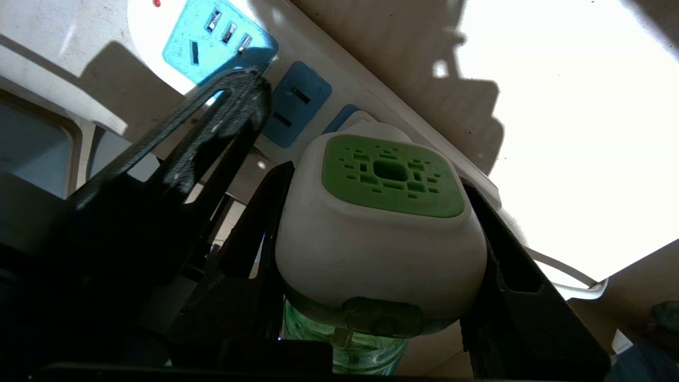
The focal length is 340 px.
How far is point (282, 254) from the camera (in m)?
0.078
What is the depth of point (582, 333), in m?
0.065
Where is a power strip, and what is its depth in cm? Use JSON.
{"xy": [319, 90], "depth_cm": 13.4}
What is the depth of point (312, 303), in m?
0.078
